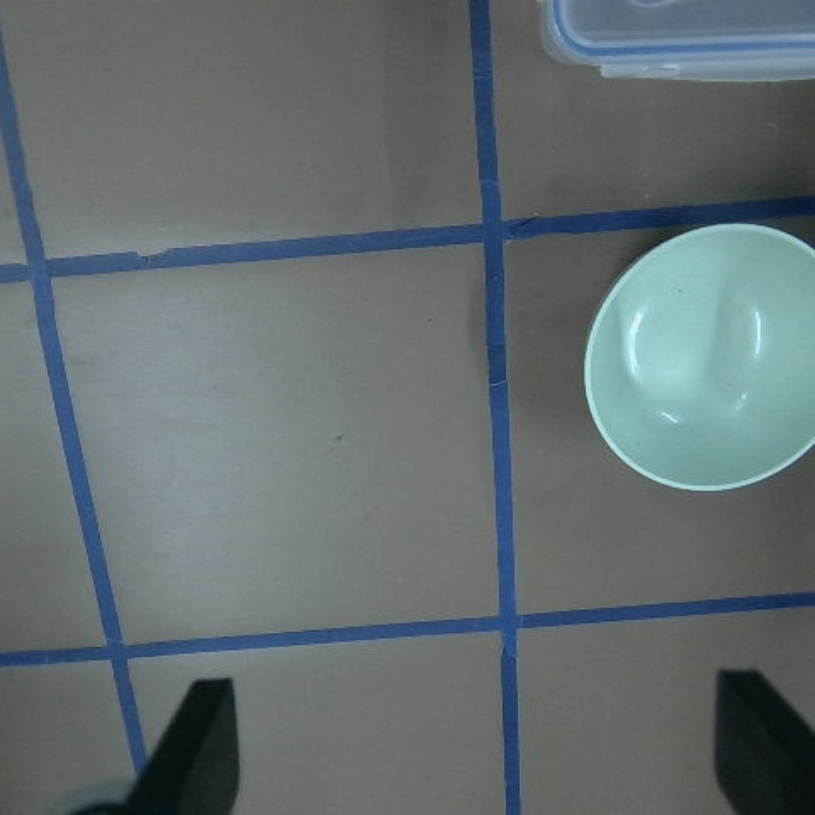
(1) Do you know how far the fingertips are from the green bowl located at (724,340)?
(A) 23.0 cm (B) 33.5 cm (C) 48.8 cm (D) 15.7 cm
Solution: (B)
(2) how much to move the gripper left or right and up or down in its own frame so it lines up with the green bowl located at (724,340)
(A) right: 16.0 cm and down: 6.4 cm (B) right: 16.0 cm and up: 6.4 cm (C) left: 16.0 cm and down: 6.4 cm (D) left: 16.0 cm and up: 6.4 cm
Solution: (B)
